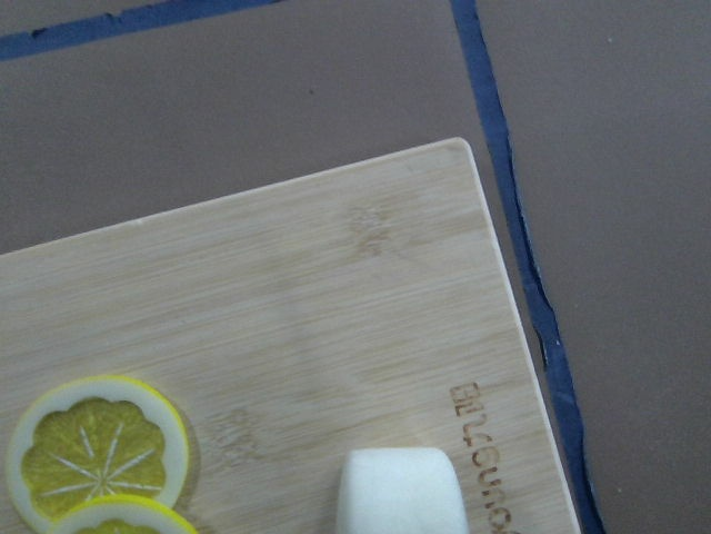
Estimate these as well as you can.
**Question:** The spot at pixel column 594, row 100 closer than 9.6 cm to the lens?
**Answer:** no

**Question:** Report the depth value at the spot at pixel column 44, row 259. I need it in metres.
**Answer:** 0.177 m

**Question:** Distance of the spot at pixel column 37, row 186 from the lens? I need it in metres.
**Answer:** 0.187 m

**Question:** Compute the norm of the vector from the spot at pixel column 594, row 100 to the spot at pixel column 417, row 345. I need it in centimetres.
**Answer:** 11.7 cm

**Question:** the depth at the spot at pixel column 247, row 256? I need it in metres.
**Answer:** 0.179 m

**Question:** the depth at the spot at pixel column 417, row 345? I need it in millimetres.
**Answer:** 177 mm

